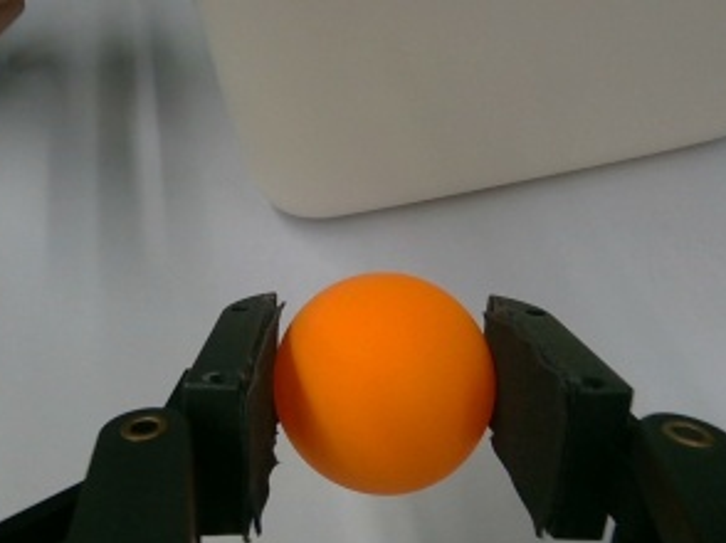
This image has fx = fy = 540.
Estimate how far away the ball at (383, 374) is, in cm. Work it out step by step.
Physical size ≈ 3.2 cm
Opposite edges: (383, 272), (383, 492)
Apparent size = 492 − 272 = 220 px
Distance = focal length × physical size ÷ apparent size = 540 × 3.2 ÷ 220 = 7.9 cm
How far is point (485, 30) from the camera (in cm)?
16.5
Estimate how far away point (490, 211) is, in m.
0.239
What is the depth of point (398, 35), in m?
0.160
